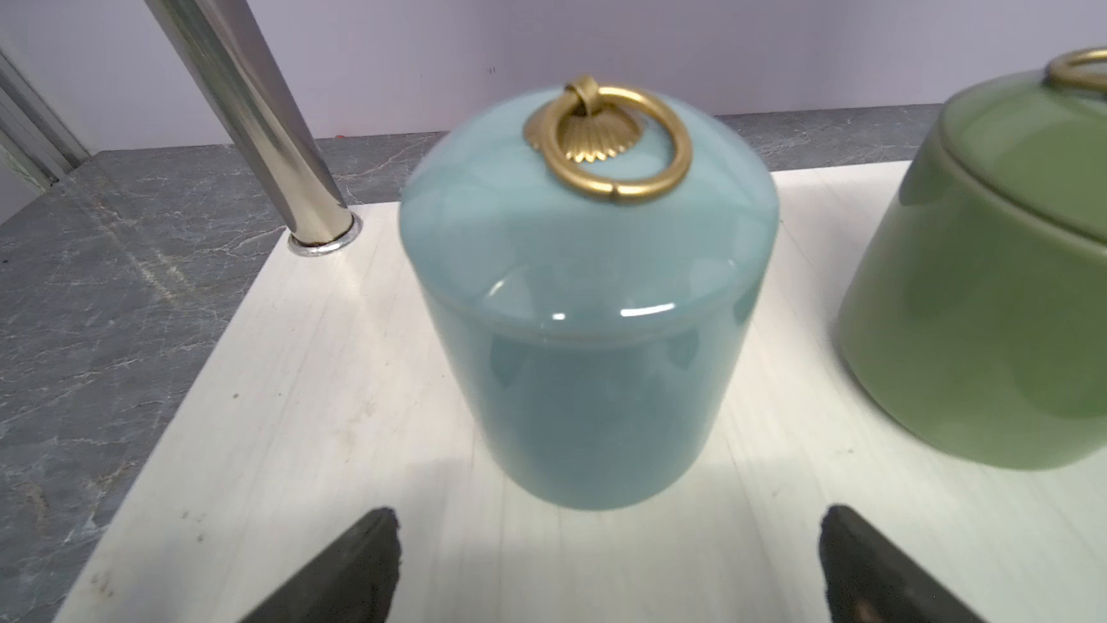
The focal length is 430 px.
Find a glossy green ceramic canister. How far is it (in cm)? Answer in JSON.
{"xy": [1023, 321], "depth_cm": 9.4}
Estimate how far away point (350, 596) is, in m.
0.084
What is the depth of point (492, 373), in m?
0.080
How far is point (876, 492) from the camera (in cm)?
12.1
